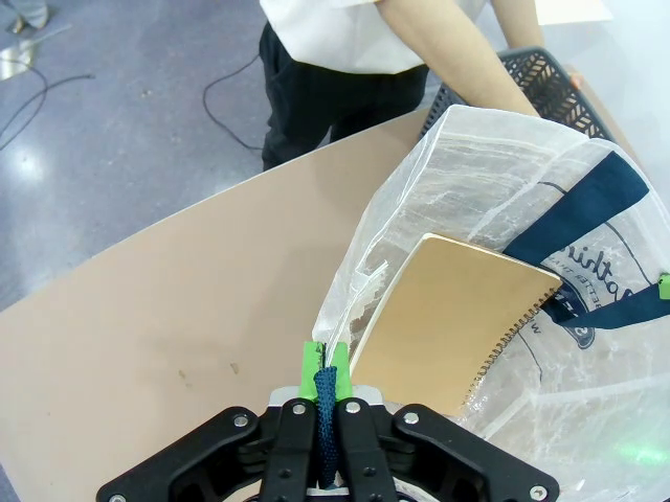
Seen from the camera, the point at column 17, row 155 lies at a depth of 128.5 centimeters.
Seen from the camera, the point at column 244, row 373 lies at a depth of 38.9 centimeters.
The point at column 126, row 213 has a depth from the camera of 129.5 centimeters.
